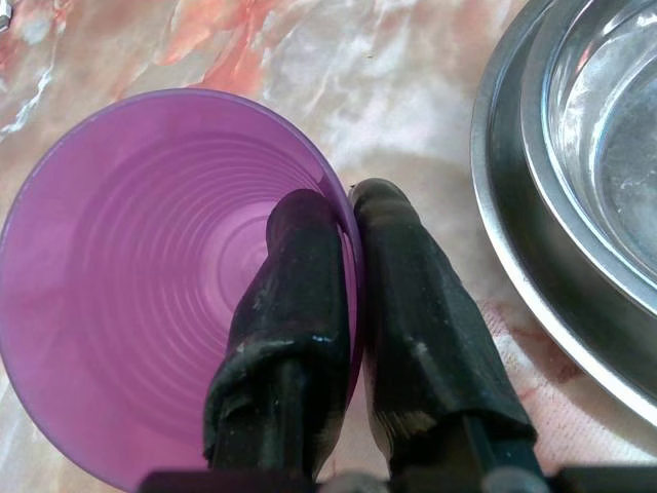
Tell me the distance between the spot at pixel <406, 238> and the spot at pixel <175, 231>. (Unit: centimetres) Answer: 9.1 cm.
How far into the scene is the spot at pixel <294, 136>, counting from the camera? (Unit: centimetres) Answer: 9.7 cm.
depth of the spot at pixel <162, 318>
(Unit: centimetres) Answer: 13.4 cm.
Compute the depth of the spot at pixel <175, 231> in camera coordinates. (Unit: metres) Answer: 0.137 m.
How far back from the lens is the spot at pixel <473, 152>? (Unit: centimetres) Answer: 13.7 cm.
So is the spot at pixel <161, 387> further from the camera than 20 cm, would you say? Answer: No.
